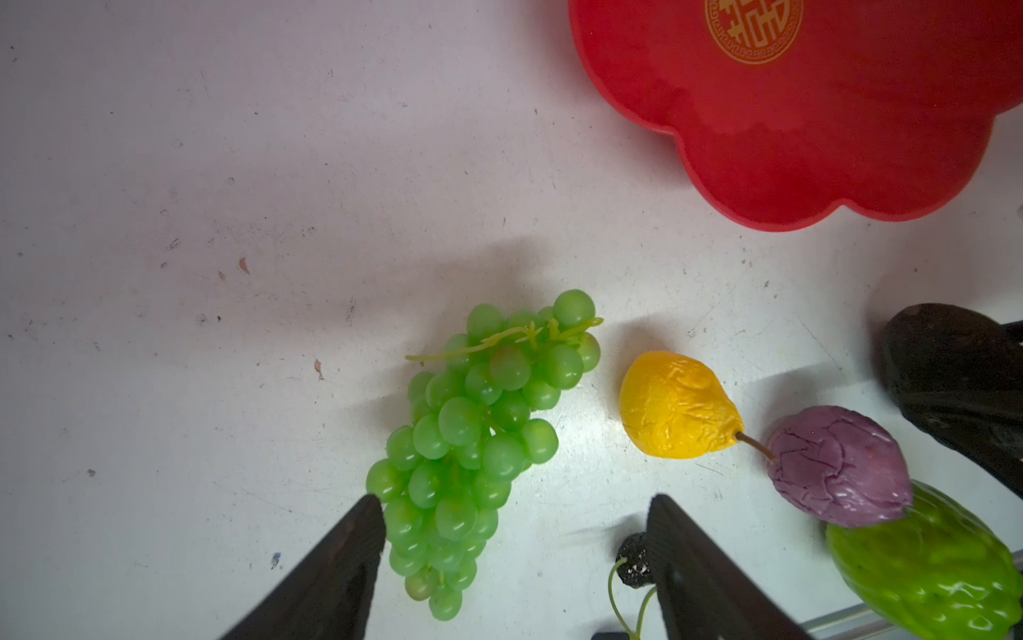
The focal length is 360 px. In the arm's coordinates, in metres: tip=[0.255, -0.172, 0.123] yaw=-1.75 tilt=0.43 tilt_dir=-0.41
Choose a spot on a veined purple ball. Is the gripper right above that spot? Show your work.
Veined purple ball: at (839, 474)
Where the gripper would land: (496, 440)
Error right in the picture: about 0.177 m
Error up in the picture: about -0.031 m
Picture right, in the arm's axes = (cos(yaw), sin(yaw)) = (cos(-1.75), sin(-1.75)) = (-0.178, -0.984)
Picture up, in the arm's axes = (-sin(yaw), cos(yaw)) = (0.984, -0.178)
Move = error right * picture right + error up * picture up = 0.177 * (-0.178, -0.984) + (-0.031) * (0.984, -0.178) = (-0.062, -0.169) m
Goal = tip + move = (0.255, -0.172) + (-0.062, -0.169) = (0.193, -0.341) m
Distance to move = sqrt((-0.062)^2 + (-0.169)^2) = 0.180 m
Lined up (within 0.02 m)? 0.180 >= 0.02, so no
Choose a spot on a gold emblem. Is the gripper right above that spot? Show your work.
Gold emblem: at (754, 28)
Where the gripper would land: (496, 440)
Error right in the picture: about 0.151 m
Error up in the picture: about 0.198 m
Picture right, in the arm's axes = (cos(yaw), sin(yaw)) = (cos(-1.75), sin(-1.75)) = (-0.178, -0.984)
Picture up, in the arm's axes = (-sin(yaw), cos(yaw)) = (0.984, -0.178)
Move = error right * picture right + error up * picture up = 0.151 * (-0.178, -0.984) + 0.198 * (0.984, -0.178) = (0.168, -0.184) m
Goal = tip + move = (0.255, -0.172) + (0.168, -0.184) = (0.423, -0.356) m
Distance to move = sqrt(0.168^2 + (-0.184)^2) = 0.249 m
Lined up (within 0.02 m)? 0.249 >= 0.02, so no
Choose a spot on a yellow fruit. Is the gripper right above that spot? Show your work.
Yellow fruit: at (680, 416)
Where the gripper would land: (496, 440)
Error right in the picture: about 0.088 m
Error up in the picture: about 0.002 m
Picture right, in the arm's axes = (cos(yaw), sin(yaw)) = (cos(-1.75), sin(-1.75)) = (-0.178, -0.984)
Picture up, in the arm's axes = (-sin(yaw), cos(yaw)) = (0.984, -0.178)
Move = error right * picture right + error up * picture up = 0.088 * (-0.178, -0.984) + 0.002 * (0.984, -0.178) = (-0.014, -0.087) m
Goal = tip + move = (0.255, -0.172) + (-0.014, -0.087) = (0.241, -0.259) m
Distance to move = sqrt((-0.014)^2 + (-0.087)^2) = 0.088 m
Lined up (within 0.02 m)? 0.088 >= 0.02, so no
